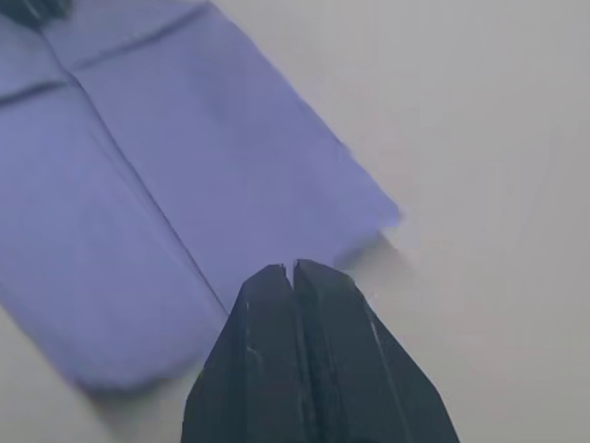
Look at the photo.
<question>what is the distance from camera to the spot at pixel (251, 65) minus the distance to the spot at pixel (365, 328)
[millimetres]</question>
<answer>69 mm</answer>
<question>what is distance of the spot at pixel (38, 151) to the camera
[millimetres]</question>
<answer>110 mm</answer>
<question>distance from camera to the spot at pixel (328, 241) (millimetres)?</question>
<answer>118 mm</answer>
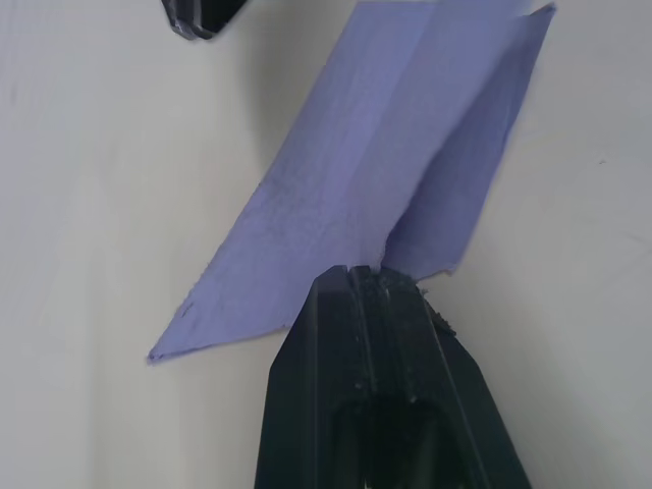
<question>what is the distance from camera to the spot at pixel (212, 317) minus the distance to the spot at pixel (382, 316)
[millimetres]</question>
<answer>65 mm</answer>
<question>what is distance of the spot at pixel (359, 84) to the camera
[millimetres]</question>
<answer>145 mm</answer>
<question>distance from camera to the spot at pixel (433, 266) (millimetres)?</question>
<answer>101 mm</answer>
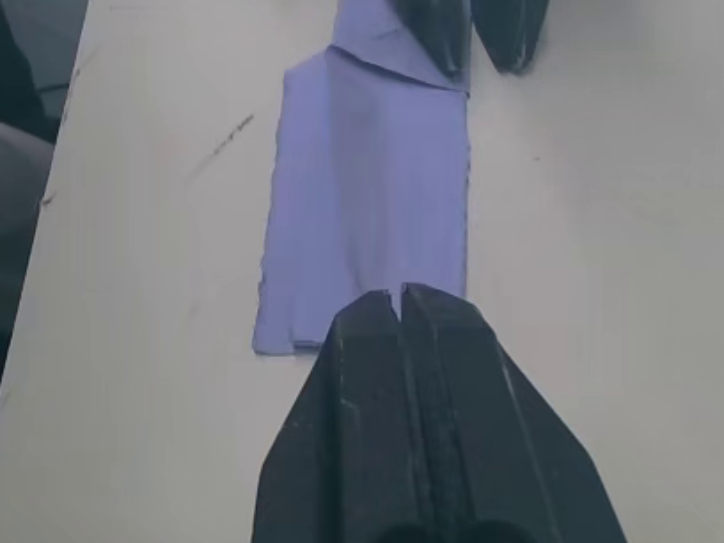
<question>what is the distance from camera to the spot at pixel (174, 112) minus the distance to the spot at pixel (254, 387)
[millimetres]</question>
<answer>30 mm</answer>
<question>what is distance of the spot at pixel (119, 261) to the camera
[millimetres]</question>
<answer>147 mm</answer>
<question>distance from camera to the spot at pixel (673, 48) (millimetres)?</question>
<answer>173 mm</answer>
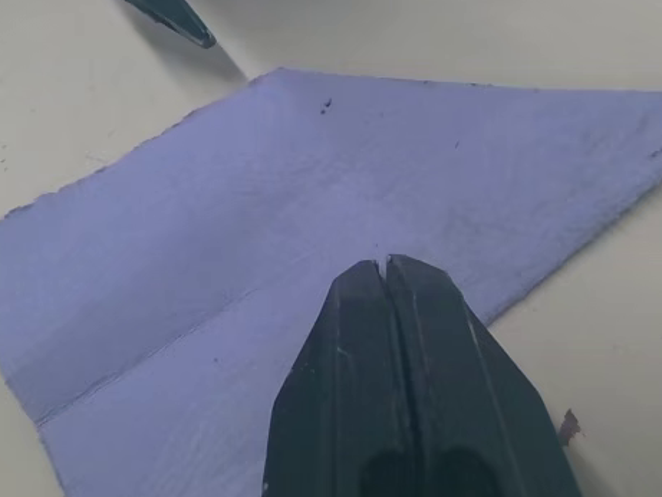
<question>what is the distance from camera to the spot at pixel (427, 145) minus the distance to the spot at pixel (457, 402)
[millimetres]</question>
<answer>51 mm</answer>
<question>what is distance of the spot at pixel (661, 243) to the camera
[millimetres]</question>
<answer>101 mm</answer>
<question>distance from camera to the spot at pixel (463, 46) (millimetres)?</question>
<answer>133 mm</answer>
